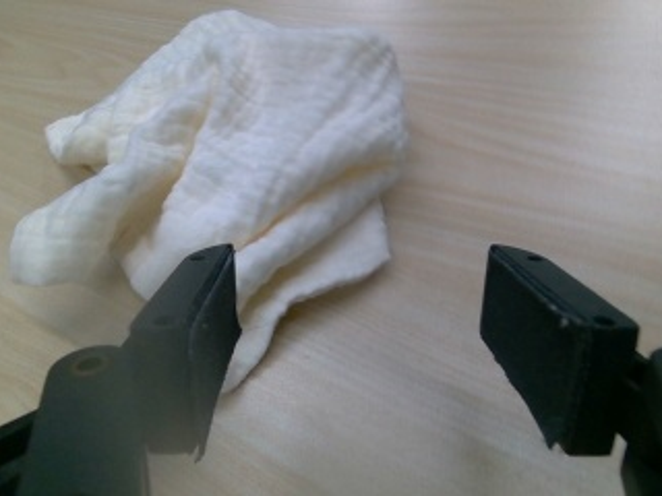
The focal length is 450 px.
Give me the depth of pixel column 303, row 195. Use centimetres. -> approx. 16.3 centimetres
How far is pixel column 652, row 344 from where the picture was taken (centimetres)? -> approx. 13.9 centimetres
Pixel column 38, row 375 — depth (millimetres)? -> approx. 153 millimetres
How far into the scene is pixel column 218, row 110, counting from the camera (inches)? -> approx. 6.7 inches
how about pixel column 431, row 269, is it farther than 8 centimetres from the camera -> yes
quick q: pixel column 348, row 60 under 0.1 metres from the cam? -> no
